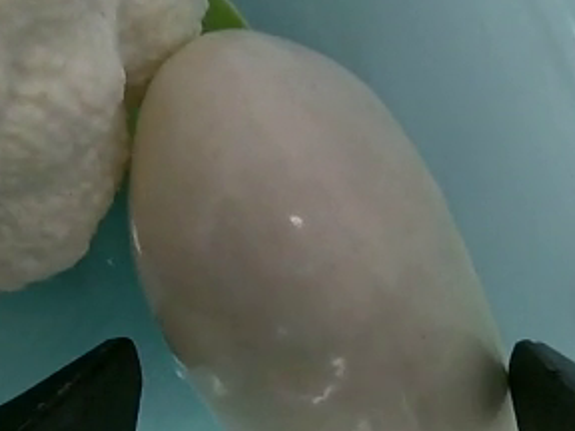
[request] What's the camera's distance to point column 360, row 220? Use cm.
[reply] 11.6
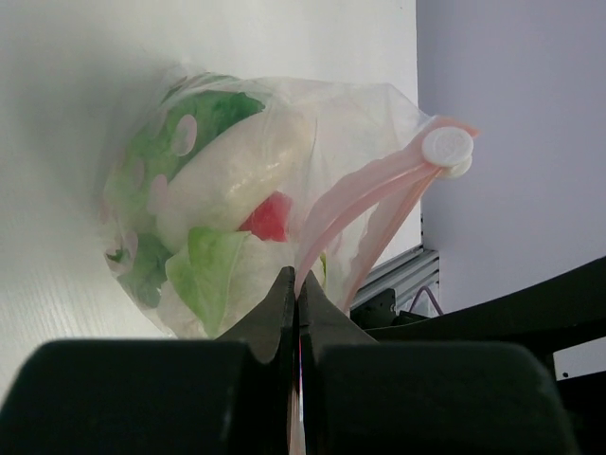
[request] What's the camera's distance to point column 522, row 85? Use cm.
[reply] 66.7
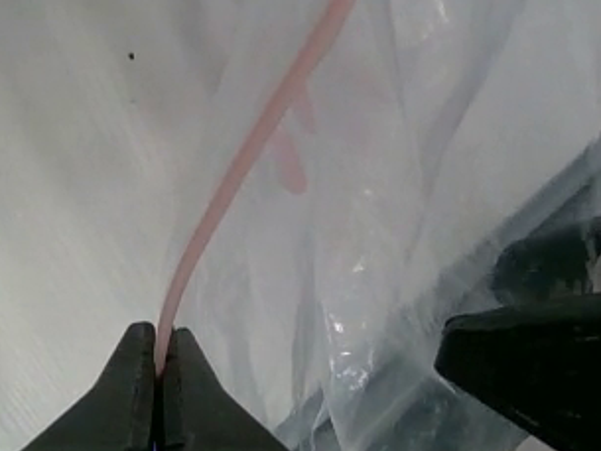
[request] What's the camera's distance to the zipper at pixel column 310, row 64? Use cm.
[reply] 37.4
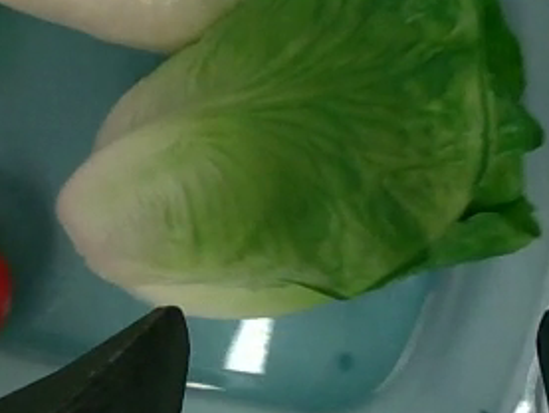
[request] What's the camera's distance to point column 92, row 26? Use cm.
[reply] 29.6
